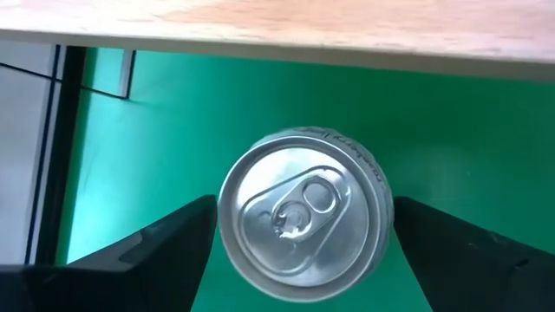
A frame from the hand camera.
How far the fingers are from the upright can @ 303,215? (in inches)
1.1

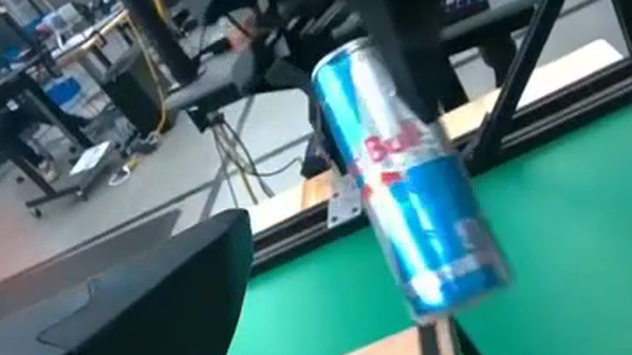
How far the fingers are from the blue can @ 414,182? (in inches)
6.1

